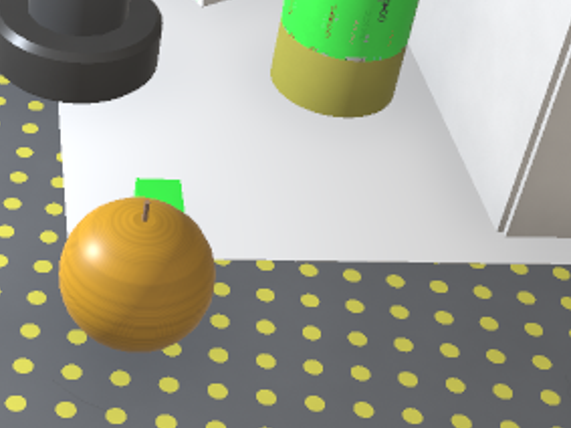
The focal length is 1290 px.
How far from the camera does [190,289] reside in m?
0.563

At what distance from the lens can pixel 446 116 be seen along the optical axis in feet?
2.548

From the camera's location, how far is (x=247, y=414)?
0.579m

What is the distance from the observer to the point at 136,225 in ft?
1.844

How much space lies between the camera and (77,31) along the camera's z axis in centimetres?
72.0

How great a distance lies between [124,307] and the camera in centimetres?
55.3
